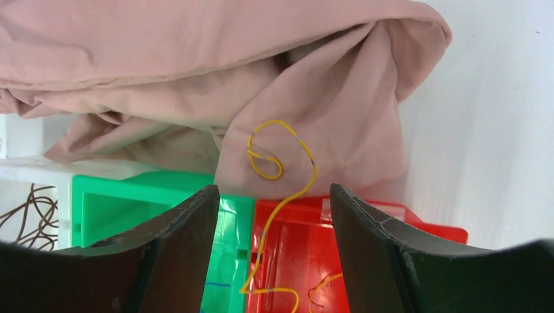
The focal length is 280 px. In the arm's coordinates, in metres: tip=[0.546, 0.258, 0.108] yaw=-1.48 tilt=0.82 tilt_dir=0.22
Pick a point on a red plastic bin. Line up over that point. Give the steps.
Red plastic bin: at (300, 261)
Where the gripper would land: (278, 181)
Gap right in the image ~ 0.012 m
Gap up in the image ~ -0.081 m
Image right, in the arm's axes = (cos(yaw), sin(yaw)) = (cos(-1.48), sin(-1.48)) = (0.091, -0.996)
Image up, in the arm's axes = (-sin(yaw), cos(yaw)) = (0.996, 0.091)
Move = gap right * image right + gap up * image up = 0.012 * (0.091, -0.996) + (-0.081) * (0.996, 0.091) = (-0.080, -0.019) m
Target = tip + move = (0.546, 0.258) + (-0.080, -0.019) = (0.466, 0.239) m
Length of the move = sqrt((-0.080)**2 + (-0.019)**2) = 0.082 m
Lined up before the move (within 0.02 m)? 0.082 >= 0.02, so no
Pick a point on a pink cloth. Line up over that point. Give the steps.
Pink cloth: at (166, 71)
Where the gripper would land: (278, 181)
Gap right in the image ~ -0.071 m
Gap up in the image ~ 0.069 m
Image right, in the arm's axes = (cos(yaw), sin(yaw)) = (cos(-1.48), sin(-1.48)) = (0.091, -0.996)
Image up, in the arm's axes = (-sin(yaw), cos(yaw)) = (0.996, 0.091)
Move = gap right * image right + gap up * image up = -0.071 * (0.091, -0.996) + 0.069 * (0.996, 0.091) = (0.062, 0.077) m
Target = tip + move = (0.546, 0.258) + (0.062, 0.077) = (0.608, 0.335) m
Length of the move = sqrt(0.062**2 + 0.077**2) = 0.099 m
Lined up before the move (within 0.02 m)? 0.099 >= 0.02, so no
